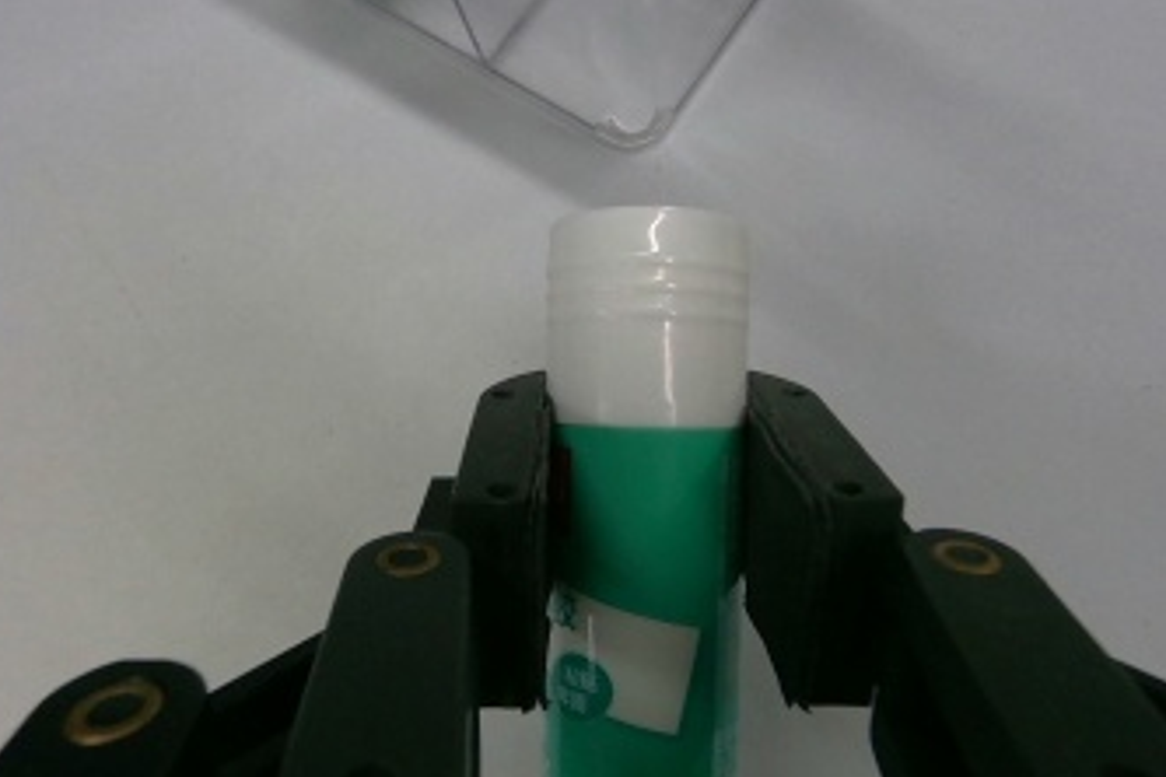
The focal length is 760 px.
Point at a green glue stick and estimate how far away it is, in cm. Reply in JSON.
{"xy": [646, 267], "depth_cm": 7.8}
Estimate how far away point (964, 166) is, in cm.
15.2
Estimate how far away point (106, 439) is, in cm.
17.1
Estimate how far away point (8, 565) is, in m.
0.168
